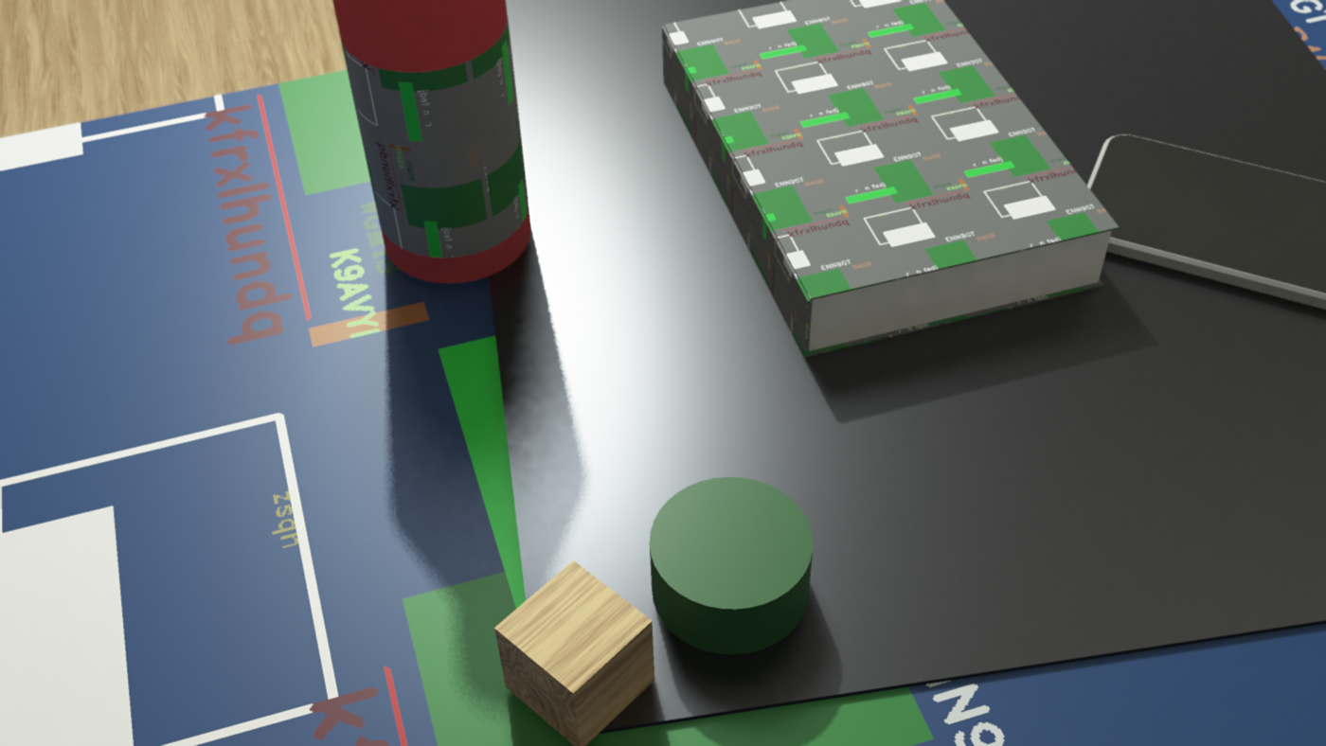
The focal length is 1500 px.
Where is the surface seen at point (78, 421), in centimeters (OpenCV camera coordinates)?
(-23.4, 2.0, 60.1)

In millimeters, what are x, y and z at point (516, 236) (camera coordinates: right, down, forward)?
(-63, -59, 650)

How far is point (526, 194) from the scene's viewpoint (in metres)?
0.651

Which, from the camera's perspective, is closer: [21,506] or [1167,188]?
[21,506]

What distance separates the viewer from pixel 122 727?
19.94 inches

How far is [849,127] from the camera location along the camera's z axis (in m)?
0.662

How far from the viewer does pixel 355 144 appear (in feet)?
2.358

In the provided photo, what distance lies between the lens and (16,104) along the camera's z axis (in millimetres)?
2024

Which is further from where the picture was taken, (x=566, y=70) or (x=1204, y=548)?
(x=566, y=70)

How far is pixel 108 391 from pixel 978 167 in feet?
1.229

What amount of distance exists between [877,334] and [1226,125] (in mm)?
224

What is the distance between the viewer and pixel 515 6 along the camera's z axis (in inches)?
31.16

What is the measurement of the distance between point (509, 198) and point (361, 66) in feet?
0.289

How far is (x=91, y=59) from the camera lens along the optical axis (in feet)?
6.863

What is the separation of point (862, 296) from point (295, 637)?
25.3 centimetres

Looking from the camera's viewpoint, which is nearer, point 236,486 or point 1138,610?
point 1138,610

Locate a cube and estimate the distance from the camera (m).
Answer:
(576,653), 0.478 m

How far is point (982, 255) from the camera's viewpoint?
0.604 m
